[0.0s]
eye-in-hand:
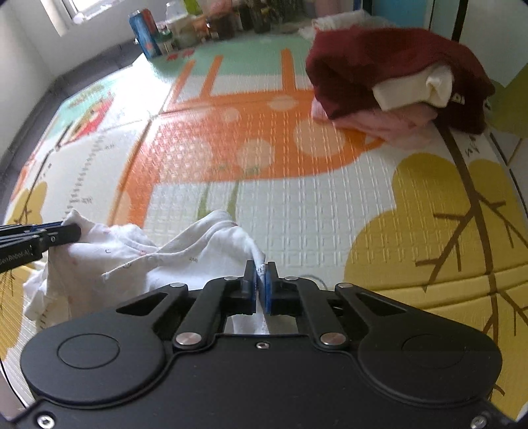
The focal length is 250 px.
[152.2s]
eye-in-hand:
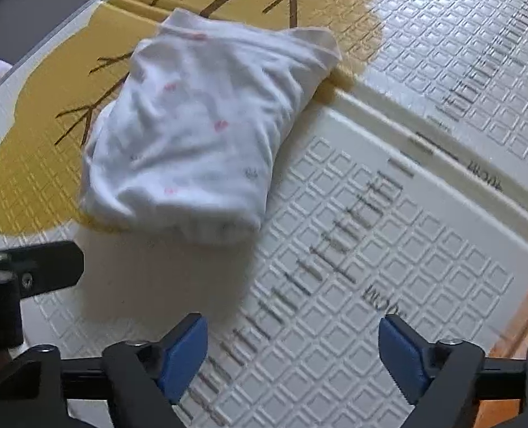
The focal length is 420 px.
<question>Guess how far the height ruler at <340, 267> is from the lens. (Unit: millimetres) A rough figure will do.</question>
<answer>244</answer>
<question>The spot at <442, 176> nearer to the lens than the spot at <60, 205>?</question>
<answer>yes</answer>
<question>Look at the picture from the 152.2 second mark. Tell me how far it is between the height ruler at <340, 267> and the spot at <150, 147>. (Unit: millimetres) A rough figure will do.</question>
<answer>135</answer>
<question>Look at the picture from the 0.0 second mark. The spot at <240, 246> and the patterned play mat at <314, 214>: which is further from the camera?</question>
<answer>patterned play mat at <314, 214></answer>
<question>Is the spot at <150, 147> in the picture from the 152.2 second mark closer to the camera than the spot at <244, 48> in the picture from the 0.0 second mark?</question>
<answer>yes</answer>
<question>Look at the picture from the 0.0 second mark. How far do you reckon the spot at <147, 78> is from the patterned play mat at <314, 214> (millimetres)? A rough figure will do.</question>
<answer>526</answer>
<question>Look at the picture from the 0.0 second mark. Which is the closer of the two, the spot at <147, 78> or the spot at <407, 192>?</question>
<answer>spot at <407, 192></answer>
